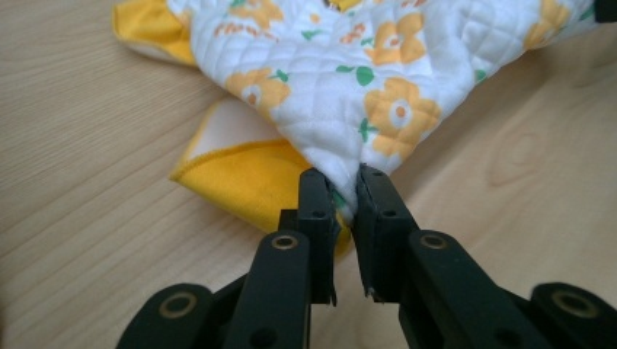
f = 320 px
Comparing point (122, 64) with point (406, 117), the object at greater depth is point (122, 64).
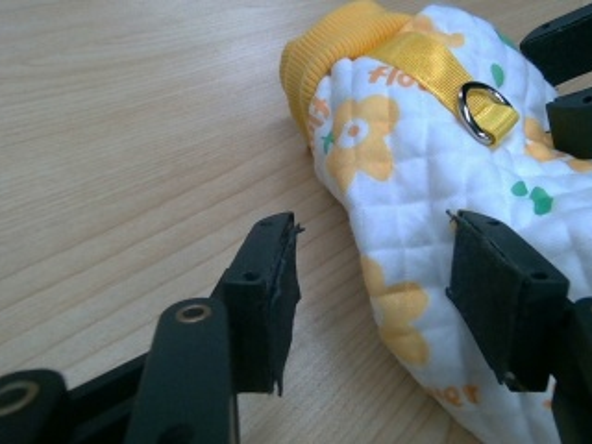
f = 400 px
Comparing point (481, 311) with point (304, 126), the object at greater depth is point (304, 126).
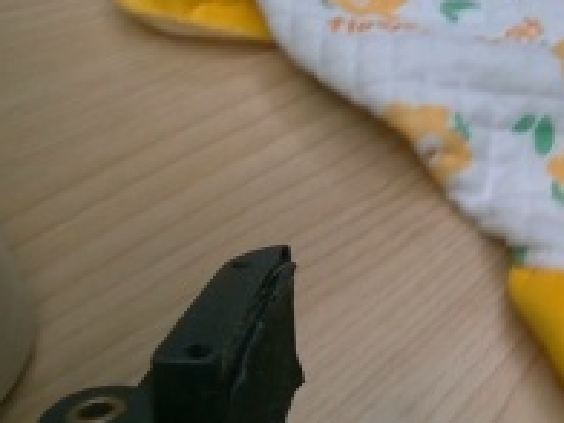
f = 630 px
Comparing point (153, 266) with point (197, 392), the object at greater depth is point (153, 266).
